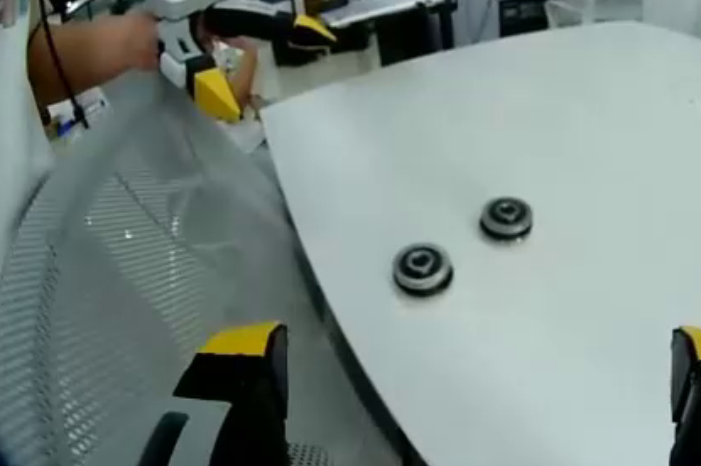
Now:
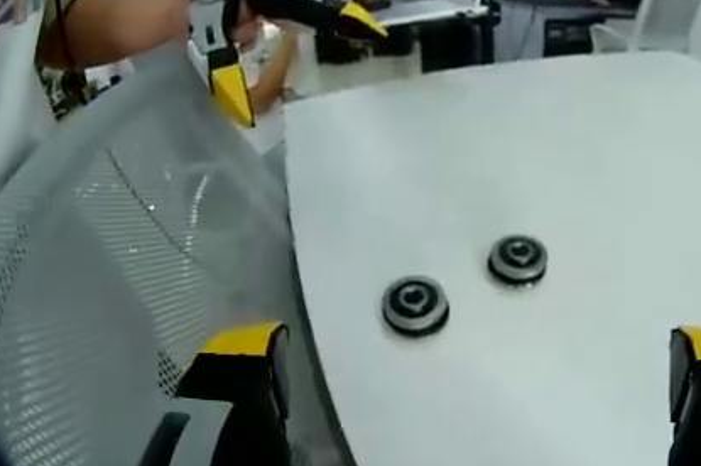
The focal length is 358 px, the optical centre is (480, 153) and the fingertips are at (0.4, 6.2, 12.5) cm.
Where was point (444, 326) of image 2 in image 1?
[450, 284]
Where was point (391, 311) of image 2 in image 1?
[401, 274]
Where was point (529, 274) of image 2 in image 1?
[517, 229]
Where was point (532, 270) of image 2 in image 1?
[520, 226]
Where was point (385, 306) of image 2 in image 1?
[396, 270]
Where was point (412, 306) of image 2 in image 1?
[420, 268]
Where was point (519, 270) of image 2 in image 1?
[508, 227]
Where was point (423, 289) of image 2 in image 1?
[428, 253]
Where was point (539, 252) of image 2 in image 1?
[525, 210]
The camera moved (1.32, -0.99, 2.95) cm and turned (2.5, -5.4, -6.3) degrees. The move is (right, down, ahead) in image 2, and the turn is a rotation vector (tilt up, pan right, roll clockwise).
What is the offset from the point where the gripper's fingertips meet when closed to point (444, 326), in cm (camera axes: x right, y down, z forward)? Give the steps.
Match in image 1: (450, 284)
Lens distortion: too large to triangulate
Estimated depth ~ 21.5 cm
Right of the camera ~ -2.4 cm
Down from the camera ~ 11.4 cm
From the fingertips = (right, down, depth) - fingertips = (-2.4, 11.4, 21.5) - (0.4, 6.2, 12.5) = (-2.8, 5.2, 9.0) cm
Would closing now pinch that exact spot? no
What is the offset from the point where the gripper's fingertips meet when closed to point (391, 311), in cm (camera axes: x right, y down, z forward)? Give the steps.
Match in image 1: (401, 274)
Lens distortion: too large to triangulate
Estimated depth ~ 20.4 cm
Right of the camera ~ -5.6 cm
Down from the camera ~ 9.9 cm
From the fingertips = (right, down, depth) - fingertips = (-5.6, 9.9, 20.4) - (0.4, 6.2, 12.5) = (-6.0, 3.7, 7.9) cm
Would closing now pinch that exact spot? no
